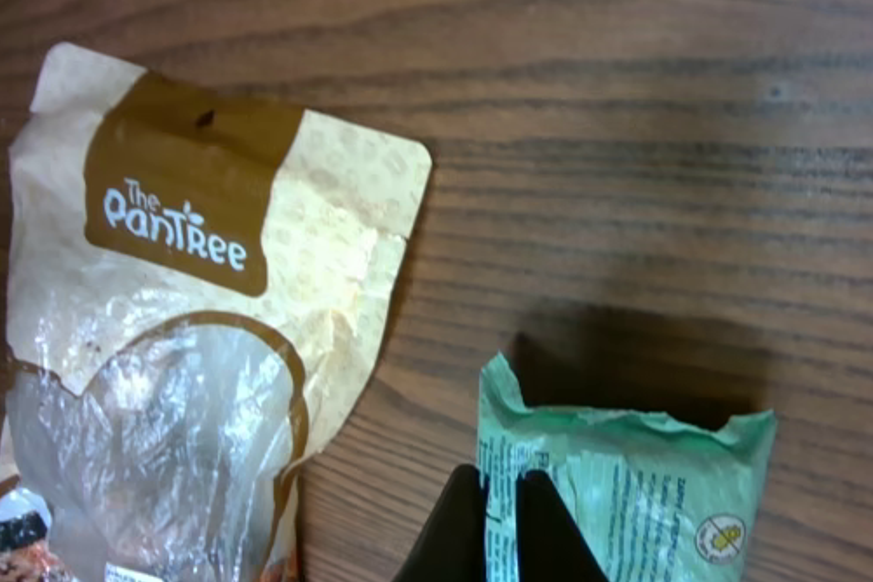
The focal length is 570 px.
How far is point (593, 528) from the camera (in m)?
0.136
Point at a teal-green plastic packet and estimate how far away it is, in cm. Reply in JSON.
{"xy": [657, 478], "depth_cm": 13.0}
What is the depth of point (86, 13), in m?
0.197
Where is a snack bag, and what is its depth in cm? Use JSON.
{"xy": [216, 208], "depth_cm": 17.4}
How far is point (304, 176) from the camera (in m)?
0.168
